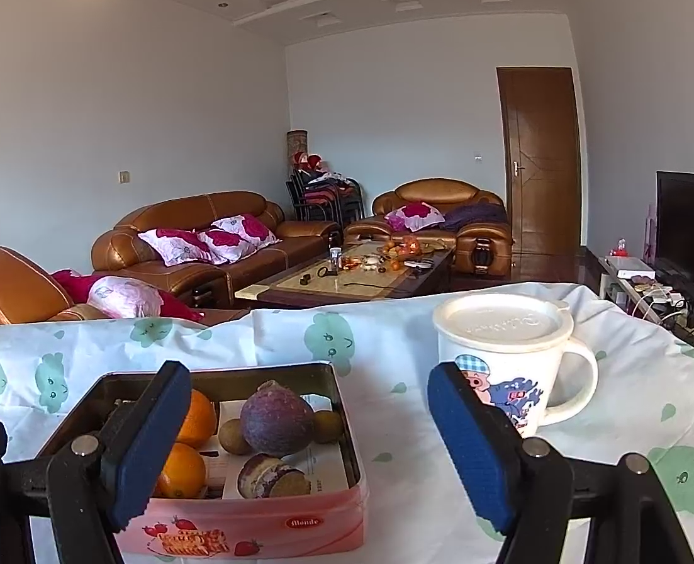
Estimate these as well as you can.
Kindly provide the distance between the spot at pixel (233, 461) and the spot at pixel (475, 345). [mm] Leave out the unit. 182
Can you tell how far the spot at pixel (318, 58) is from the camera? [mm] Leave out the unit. 4265
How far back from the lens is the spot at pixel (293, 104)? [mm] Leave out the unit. 4541
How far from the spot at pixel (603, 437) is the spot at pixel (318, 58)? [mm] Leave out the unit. 5011
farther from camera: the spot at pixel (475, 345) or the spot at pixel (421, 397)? spot at pixel (421, 397)
